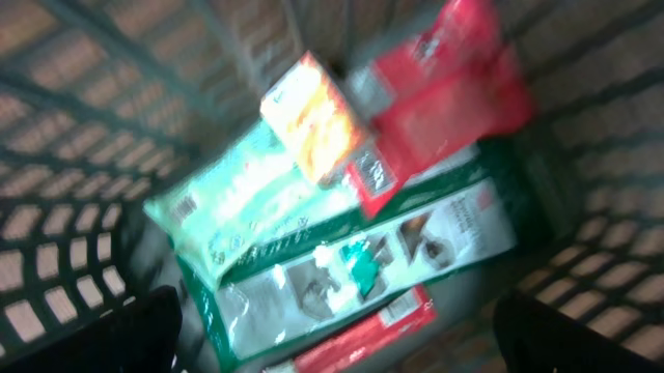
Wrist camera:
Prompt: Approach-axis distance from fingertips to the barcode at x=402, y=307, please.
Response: 135 millimeters

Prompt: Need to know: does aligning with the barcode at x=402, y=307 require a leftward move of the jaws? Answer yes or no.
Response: No

